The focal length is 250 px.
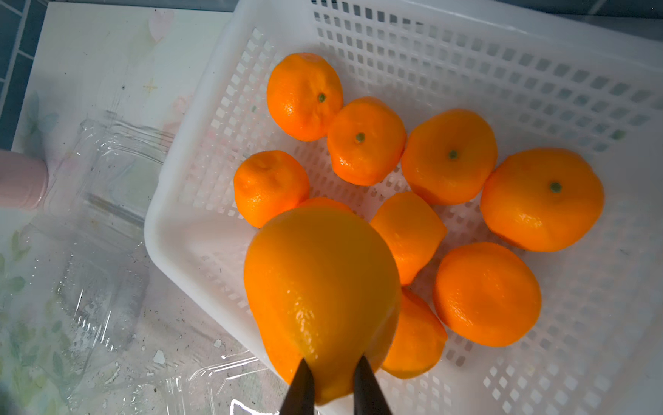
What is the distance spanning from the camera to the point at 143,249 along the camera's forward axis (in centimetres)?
37.7

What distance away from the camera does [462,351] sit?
23.4cm

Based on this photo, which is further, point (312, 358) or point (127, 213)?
point (127, 213)

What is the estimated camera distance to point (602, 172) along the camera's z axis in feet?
0.625

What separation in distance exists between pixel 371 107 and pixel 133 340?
440mm

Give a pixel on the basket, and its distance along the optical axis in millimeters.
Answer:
(165, 223), 231 millimeters

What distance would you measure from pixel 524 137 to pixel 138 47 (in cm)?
56.9

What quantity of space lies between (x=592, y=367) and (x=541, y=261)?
0.249ft

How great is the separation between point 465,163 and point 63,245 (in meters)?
0.625

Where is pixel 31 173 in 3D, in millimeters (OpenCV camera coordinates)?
(-526, -55, 437)

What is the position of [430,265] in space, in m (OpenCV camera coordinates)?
(0.095, 0.053, 0.244)

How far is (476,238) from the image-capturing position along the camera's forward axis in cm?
24.1

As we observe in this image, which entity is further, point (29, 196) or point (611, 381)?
point (29, 196)

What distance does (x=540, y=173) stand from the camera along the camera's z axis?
0.189m

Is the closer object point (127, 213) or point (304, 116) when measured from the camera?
point (304, 116)

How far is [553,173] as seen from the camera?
186 millimetres

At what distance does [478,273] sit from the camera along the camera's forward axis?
0.189m

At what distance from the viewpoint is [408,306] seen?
0.645ft
